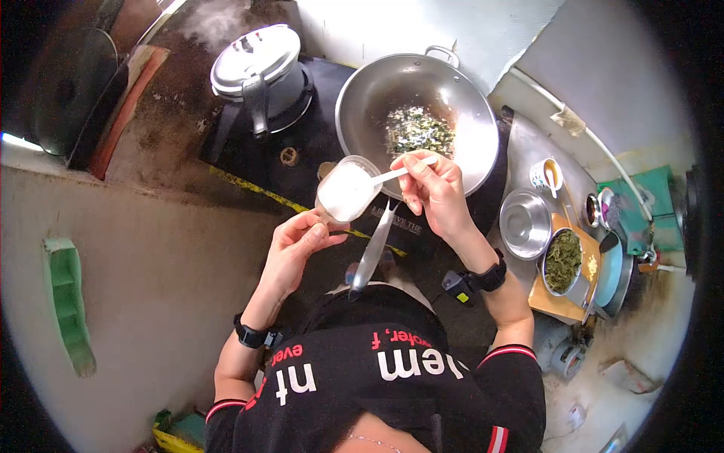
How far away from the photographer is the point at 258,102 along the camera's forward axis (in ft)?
1.199

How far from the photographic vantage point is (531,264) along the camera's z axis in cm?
48.3

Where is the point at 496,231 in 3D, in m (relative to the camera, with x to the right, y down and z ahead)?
(0.384, 0.017, 0.508)

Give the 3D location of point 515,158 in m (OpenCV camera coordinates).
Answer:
(0.463, -0.181, 0.496)

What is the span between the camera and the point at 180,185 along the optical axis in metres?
0.576

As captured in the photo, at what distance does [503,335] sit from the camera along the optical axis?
0.846ft

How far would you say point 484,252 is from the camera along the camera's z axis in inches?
10.22

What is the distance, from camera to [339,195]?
0.320 meters

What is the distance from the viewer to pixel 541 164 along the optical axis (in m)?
0.434

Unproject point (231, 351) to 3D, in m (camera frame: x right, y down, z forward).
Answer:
(-0.178, 0.194, 0.285)

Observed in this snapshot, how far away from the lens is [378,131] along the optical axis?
49.7 cm

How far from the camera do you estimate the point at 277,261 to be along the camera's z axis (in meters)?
0.281
